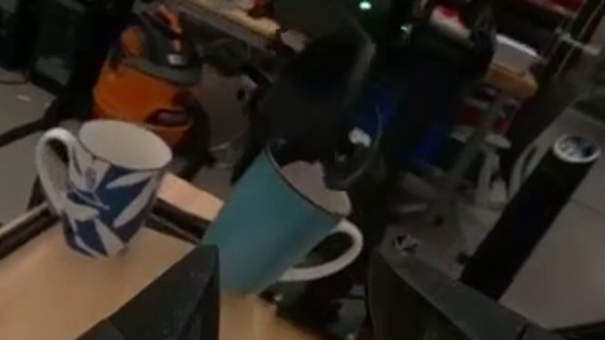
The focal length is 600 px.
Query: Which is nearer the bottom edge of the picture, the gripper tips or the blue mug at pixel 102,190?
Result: The gripper tips.
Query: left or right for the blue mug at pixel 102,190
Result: left
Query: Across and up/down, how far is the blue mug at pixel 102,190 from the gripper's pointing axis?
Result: Left 13.6 centimetres, down 12.8 centimetres.
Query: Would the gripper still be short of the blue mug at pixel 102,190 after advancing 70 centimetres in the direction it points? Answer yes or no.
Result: No.
